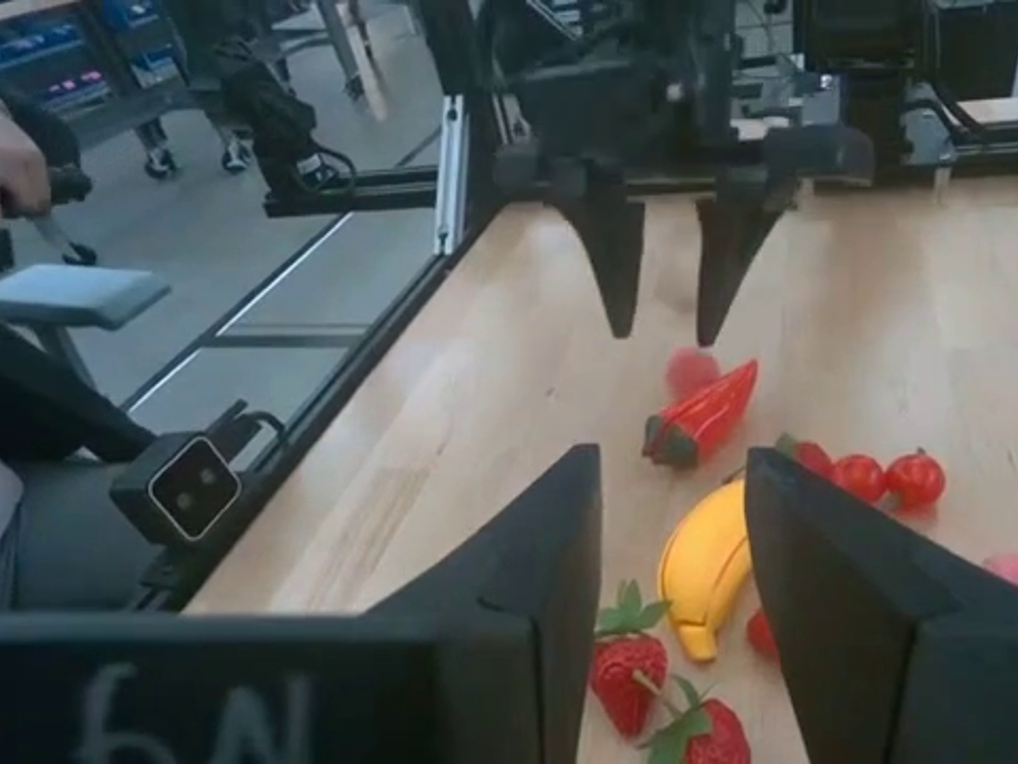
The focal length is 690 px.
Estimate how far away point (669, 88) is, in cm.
27.0
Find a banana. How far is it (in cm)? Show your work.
Position in the image: (707, 554)
Endpoints: (677, 634), (739, 481)
Span in the image = √((739 − 677)² + (634 − 481)²) = 165 px
Real span ≈ 7.3 cm
Depth = focal length × real span / span in the image = 690 × 7.3 / 165 = 30.5 cm
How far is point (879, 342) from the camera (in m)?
0.43
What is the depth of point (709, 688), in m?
0.27
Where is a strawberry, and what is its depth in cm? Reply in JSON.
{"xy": [626, 650], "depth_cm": 26.0}
